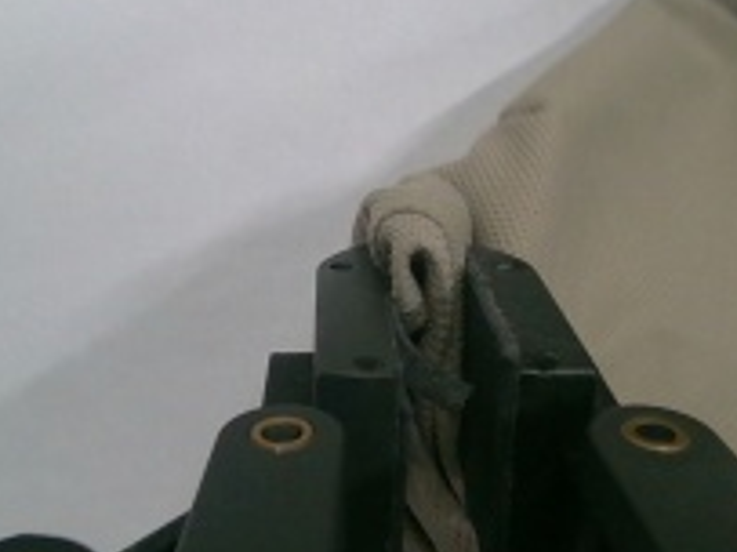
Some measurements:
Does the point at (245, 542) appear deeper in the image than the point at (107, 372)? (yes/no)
no
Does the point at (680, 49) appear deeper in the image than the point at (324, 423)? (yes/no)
yes
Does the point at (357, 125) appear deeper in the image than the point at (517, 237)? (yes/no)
yes
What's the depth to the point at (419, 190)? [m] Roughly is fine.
approximately 0.12 m
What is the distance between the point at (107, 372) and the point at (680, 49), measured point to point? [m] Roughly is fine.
approximately 0.15 m
